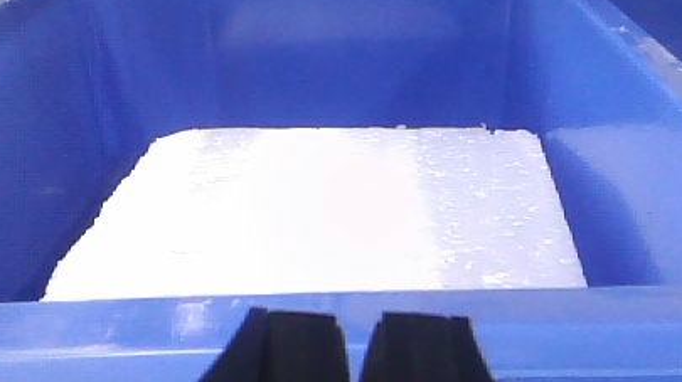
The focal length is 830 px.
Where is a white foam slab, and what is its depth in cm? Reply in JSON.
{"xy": [317, 207], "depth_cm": 43.9}
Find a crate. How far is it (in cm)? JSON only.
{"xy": [182, 355], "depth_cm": 18.9}
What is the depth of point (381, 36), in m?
0.630
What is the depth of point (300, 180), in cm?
47.0
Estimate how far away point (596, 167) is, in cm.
40.7
